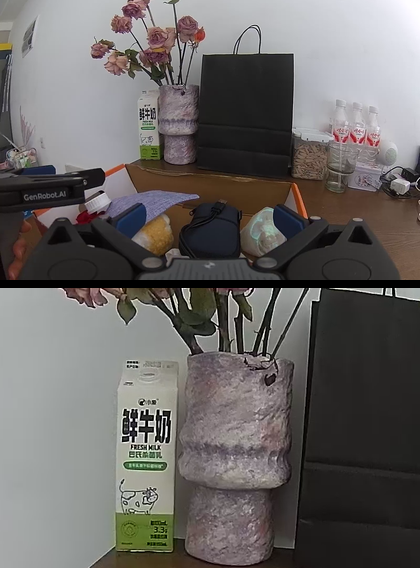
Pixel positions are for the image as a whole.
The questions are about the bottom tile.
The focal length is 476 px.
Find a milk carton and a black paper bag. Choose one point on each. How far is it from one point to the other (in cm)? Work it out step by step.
Milk carton: at (146, 461), depth ≈ 55.2 cm
Black paper bag: at (413, 442), depth ≈ 50.2 cm
Difference across the image ≈ 30.4 cm
Depth difference = 55.2 - 50.2 = 5.0 cm
Straight-line distance = √(difference across the image² + depth difference²) = √(30.4² + 5.0²) = 30.8 cm
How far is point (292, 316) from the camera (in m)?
0.570
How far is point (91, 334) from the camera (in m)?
0.623
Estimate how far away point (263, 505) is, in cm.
55.5
